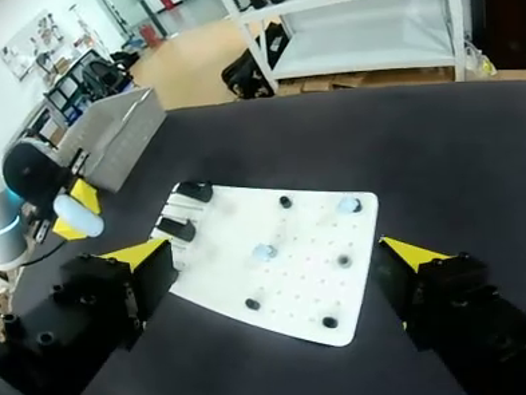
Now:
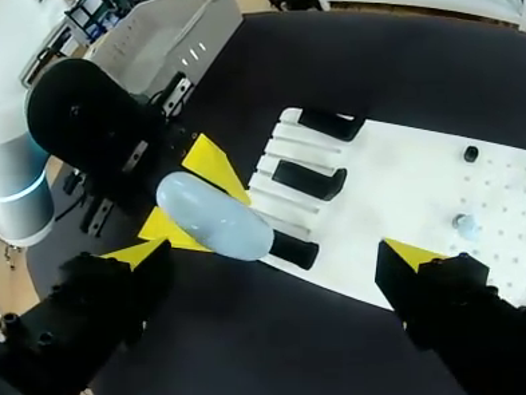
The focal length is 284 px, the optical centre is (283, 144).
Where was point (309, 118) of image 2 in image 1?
[182, 188]
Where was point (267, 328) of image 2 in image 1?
[155, 330]
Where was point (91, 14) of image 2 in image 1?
[68, 97]
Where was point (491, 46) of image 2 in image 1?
[334, 108]
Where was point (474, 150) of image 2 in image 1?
[285, 199]
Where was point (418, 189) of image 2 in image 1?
[246, 231]
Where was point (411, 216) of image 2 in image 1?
[239, 250]
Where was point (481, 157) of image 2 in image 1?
[295, 203]
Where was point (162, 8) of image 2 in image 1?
[113, 106]
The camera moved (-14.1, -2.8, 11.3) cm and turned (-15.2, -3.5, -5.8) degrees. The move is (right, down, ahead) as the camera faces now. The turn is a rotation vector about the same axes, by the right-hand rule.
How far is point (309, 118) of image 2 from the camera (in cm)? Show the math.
Same point in image 1: (182, 188)
Lens distortion: too large to triangulate
Estimated depth ~ 26.5 cm
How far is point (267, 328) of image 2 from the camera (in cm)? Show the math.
Same point in image 1: (155, 330)
Lens distortion: too large to triangulate
Estimated depth ~ 20.8 cm
